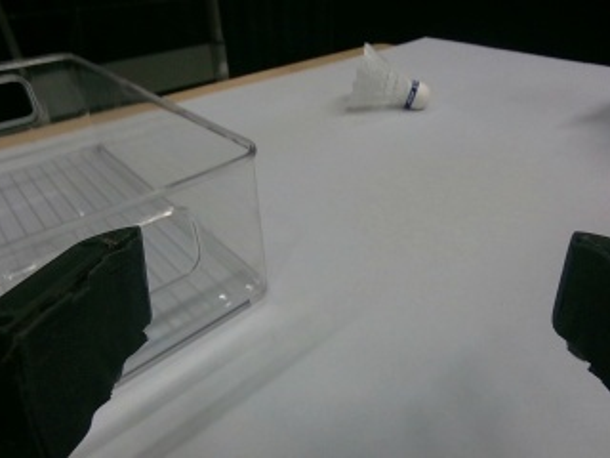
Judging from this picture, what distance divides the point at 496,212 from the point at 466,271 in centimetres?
6.7

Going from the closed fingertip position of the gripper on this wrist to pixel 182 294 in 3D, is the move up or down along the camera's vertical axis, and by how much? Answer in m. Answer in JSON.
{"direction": "down", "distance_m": 0.020}

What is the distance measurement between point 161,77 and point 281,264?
6.258ft

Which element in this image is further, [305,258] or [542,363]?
[305,258]

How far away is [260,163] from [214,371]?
0.193 metres

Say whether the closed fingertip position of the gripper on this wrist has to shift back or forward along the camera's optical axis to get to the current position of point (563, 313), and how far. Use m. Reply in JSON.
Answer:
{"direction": "back", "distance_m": 0.029}

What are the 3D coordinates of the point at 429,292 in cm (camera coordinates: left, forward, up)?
(-6.3, 20.8, -3.2)

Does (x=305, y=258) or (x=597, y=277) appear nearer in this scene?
(x=597, y=277)

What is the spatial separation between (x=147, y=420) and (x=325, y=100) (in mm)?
373

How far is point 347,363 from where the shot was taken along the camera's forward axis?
6.92 inches

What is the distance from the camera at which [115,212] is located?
127 mm

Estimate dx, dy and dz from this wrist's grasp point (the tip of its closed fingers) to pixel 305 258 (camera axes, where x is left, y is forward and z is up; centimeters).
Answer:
(1.1, 12.1, -0.9)

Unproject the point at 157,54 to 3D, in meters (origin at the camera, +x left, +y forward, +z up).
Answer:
(0.655, 1.840, 0.774)

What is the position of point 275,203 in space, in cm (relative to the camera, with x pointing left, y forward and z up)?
(2.0, 28.3, 1.8)

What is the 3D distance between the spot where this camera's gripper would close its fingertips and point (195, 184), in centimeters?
6.8

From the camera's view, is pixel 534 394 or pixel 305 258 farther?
pixel 305 258

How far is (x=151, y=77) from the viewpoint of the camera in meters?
1.862

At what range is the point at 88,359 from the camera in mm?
68

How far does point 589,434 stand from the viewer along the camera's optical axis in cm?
14.7

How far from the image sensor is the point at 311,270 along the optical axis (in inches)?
8.90

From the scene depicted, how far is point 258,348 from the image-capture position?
7.27 inches

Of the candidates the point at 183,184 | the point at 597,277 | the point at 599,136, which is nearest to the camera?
the point at 597,277

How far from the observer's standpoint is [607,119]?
382 millimetres

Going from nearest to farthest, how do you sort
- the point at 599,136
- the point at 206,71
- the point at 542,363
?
1. the point at 542,363
2. the point at 599,136
3. the point at 206,71

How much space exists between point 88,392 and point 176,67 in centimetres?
206.4

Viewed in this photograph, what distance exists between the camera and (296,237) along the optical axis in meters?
0.250

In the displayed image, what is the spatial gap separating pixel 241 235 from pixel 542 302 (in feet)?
0.488
